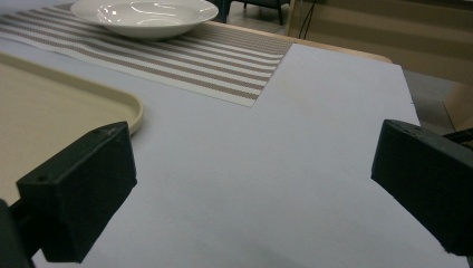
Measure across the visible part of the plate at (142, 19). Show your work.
Real size ≈ 16.8 cm
Opposite edges: (83, 19), (210, 19)
Size in pixels = 210 − 83 = 127 px
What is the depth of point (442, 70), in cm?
137.0
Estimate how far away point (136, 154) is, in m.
0.182
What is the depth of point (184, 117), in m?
0.220
